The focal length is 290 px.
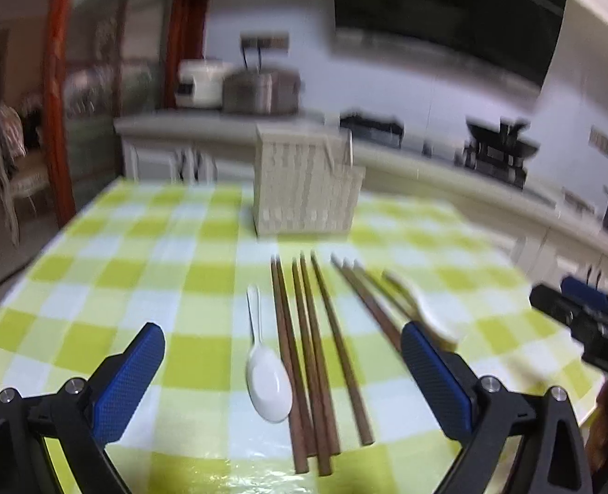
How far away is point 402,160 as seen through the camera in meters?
0.650

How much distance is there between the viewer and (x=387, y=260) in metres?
0.402

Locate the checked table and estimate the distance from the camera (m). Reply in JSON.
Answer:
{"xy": [122, 302], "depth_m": 0.253}

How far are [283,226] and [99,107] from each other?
1.134 m

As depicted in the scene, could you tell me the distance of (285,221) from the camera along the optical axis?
0.396 meters

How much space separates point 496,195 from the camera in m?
0.602

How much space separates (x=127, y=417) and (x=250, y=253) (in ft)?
0.999

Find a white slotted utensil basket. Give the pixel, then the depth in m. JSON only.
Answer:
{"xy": [305, 186], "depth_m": 0.377}

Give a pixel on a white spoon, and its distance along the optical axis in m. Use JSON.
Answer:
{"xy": [267, 380], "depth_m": 0.196}

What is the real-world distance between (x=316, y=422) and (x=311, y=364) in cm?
5.6

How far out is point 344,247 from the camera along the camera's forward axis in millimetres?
419

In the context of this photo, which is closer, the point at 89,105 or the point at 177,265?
the point at 177,265

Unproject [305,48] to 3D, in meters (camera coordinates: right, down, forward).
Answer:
(0.022, -0.906, 1.080)

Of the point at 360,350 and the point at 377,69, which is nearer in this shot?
the point at 360,350

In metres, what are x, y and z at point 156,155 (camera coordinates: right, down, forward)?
(-0.532, -0.334, 0.904)

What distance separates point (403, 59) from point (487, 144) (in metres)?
0.542

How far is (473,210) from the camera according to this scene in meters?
0.656

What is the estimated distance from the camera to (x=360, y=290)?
1.089ft

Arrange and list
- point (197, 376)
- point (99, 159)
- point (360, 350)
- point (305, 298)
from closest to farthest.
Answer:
point (197, 376) < point (360, 350) < point (305, 298) < point (99, 159)

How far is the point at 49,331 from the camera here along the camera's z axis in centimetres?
19.1
